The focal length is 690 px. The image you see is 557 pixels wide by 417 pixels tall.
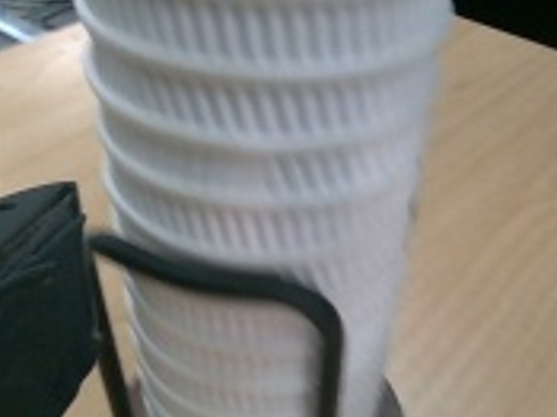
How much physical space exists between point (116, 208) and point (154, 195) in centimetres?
2.0

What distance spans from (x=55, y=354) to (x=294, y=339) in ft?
0.275

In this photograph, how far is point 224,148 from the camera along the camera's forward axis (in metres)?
0.134

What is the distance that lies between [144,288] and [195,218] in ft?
0.116

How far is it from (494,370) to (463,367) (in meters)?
0.014

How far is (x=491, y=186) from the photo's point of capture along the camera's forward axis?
39.4 cm

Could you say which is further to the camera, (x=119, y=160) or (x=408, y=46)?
(x=119, y=160)

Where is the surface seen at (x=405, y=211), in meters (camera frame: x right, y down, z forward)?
(0.031, 0.001, 0.167)

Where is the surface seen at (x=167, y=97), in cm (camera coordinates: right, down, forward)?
(-2.1, -2.1, 13.5)

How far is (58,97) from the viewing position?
46.0 centimetres

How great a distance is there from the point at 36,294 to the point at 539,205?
0.343 meters

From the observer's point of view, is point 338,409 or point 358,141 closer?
point 358,141

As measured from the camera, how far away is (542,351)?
0.297 metres

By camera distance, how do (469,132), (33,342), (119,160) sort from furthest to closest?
(469,132) > (119,160) > (33,342)

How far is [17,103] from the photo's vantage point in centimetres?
45.1

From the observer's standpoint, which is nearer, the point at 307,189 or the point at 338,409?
the point at 307,189

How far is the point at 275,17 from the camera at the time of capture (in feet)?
0.394

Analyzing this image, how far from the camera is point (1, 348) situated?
80 millimetres

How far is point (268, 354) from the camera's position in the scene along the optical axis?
0.171 metres

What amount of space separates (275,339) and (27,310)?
89 mm

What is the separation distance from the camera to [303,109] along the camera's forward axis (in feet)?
0.424

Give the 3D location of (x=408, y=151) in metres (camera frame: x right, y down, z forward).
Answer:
(0.029, -0.013, 0.152)

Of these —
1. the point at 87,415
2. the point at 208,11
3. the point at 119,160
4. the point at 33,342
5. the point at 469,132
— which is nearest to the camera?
the point at 33,342
